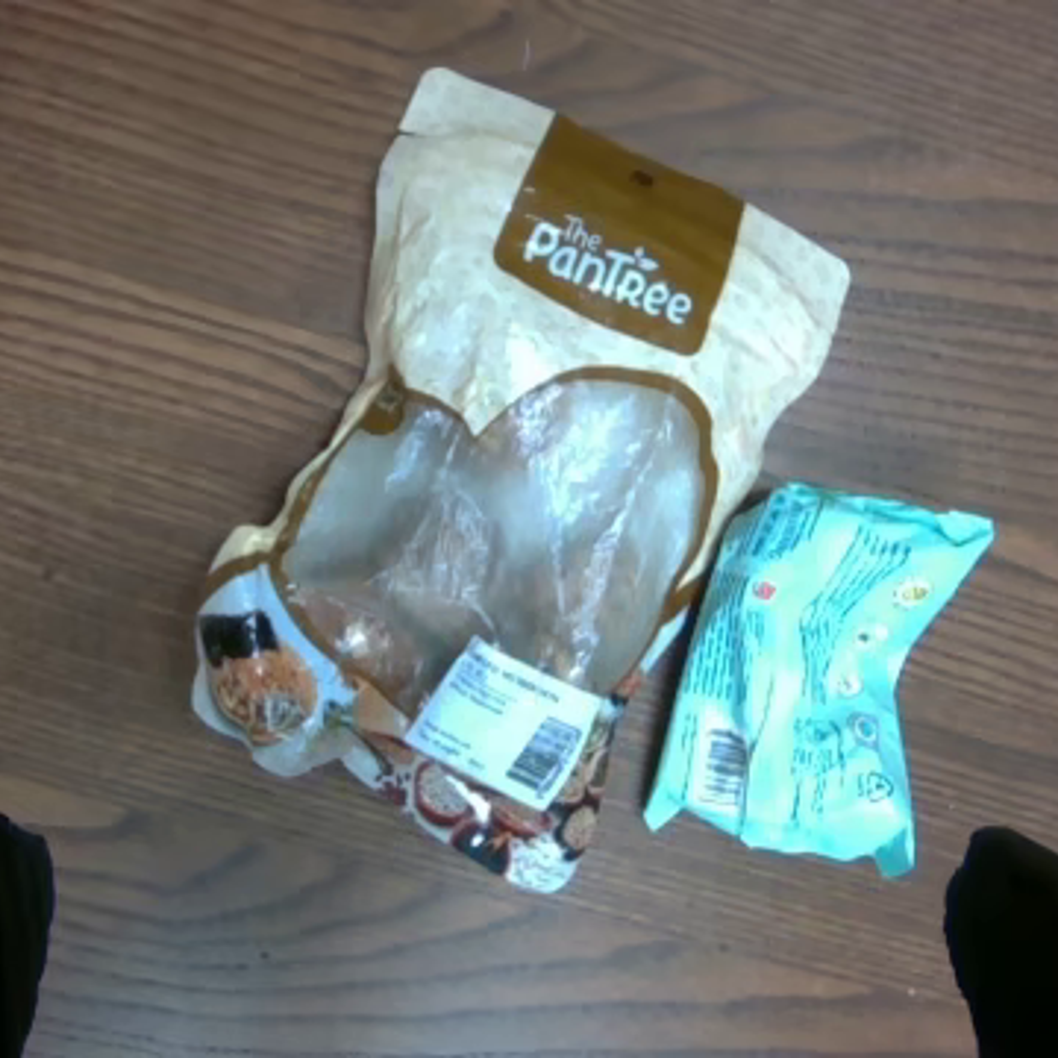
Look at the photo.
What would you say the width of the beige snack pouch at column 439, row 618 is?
11.9cm
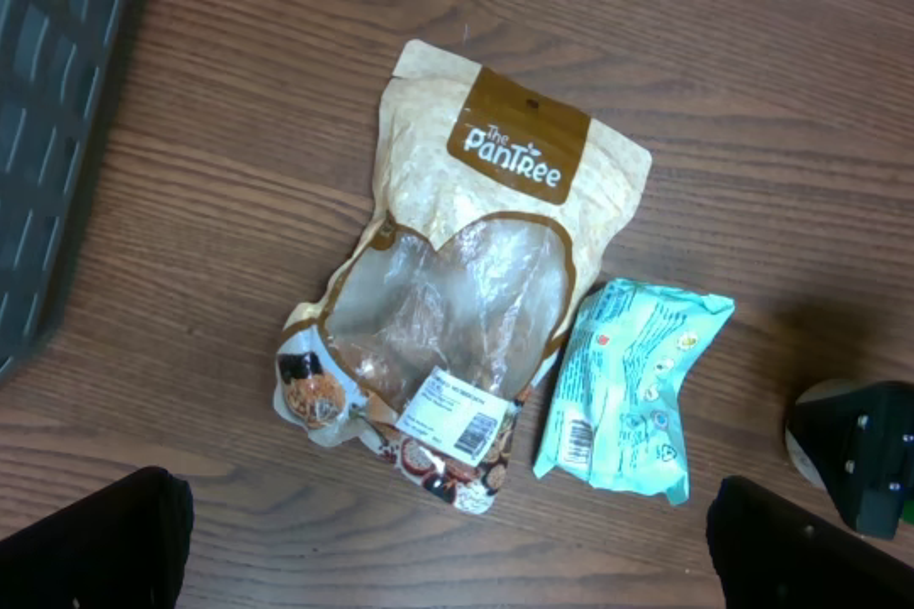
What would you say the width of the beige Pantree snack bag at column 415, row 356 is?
11.8cm
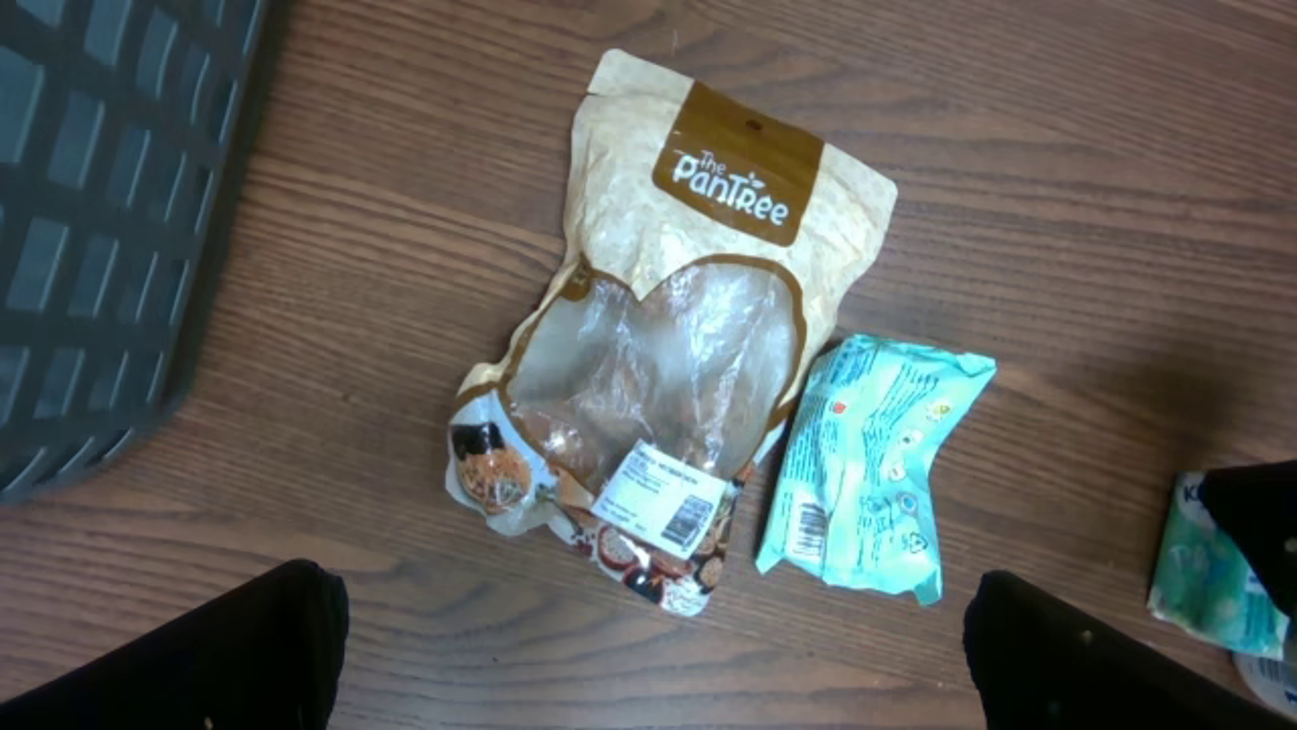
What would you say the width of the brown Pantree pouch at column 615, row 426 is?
12.0cm
